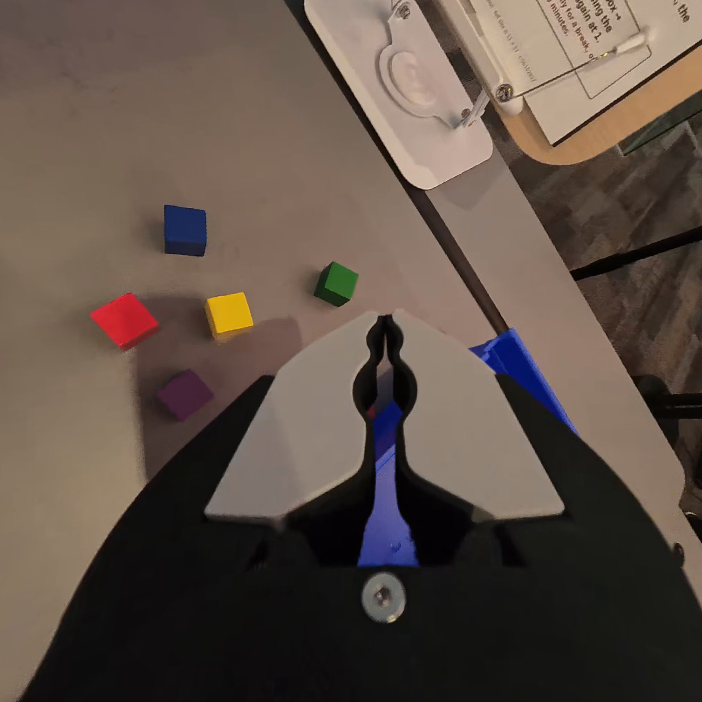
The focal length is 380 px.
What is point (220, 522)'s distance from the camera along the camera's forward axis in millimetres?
68

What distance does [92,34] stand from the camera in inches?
11.19

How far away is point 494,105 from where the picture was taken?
10.95 inches

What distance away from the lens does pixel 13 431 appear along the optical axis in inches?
9.37

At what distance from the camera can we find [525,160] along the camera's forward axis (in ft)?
5.415

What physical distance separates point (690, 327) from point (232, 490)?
114.86 inches

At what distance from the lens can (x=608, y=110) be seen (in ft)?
0.797

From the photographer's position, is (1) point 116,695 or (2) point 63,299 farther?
(2) point 63,299

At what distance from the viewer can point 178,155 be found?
29.6cm

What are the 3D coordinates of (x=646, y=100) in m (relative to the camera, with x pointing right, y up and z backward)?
(0.206, 0.174, -0.231)

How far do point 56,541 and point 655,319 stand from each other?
252.7cm

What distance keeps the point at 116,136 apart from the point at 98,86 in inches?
1.49

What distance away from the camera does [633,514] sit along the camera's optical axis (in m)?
0.061

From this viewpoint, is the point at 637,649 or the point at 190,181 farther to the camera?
the point at 190,181

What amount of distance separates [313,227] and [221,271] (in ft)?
0.296

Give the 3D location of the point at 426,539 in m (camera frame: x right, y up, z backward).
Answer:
(0.016, -0.038, -0.076)

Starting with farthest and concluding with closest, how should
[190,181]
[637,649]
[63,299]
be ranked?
1. [190,181]
2. [63,299]
3. [637,649]

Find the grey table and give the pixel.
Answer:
(63, 106)
